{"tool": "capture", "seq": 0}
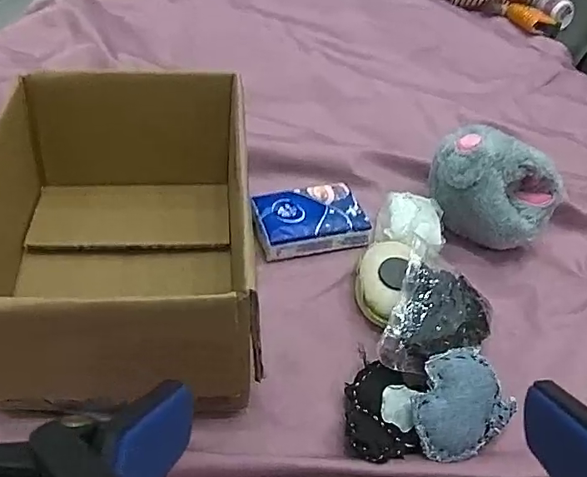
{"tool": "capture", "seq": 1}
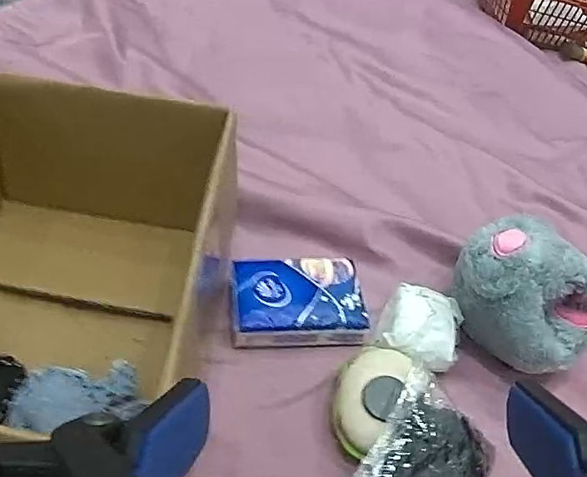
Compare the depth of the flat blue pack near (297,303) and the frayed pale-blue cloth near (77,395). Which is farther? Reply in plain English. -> It's the flat blue pack.
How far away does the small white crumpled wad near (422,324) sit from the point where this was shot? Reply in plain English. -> Roughly 30.8 centimetres.
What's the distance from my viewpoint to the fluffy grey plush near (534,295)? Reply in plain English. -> The camera is 28.8 centimetres from the fluffy grey plush near (534,295).
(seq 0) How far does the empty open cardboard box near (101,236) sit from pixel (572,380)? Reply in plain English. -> Roughly 31.1 centimetres.
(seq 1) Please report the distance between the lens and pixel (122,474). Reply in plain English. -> Depth: 8.2 centimetres.
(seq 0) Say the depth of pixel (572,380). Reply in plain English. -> It's 35.4 centimetres away.
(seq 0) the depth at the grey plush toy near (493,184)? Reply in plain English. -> It's roughly 37.4 centimetres from the lens.
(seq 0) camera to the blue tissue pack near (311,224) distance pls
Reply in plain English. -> 38.6 centimetres from the camera.
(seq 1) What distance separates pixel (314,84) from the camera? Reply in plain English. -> It's 47.2 centimetres away.
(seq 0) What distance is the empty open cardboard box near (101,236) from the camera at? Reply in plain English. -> Close to 38.6 centimetres.
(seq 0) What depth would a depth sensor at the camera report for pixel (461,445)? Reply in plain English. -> Roughly 29.8 centimetres from the viewpoint.
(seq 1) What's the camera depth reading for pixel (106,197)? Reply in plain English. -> Depth: 34.6 centimetres.
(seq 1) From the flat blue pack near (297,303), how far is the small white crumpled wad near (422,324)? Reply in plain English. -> Estimated: 6.4 centimetres.
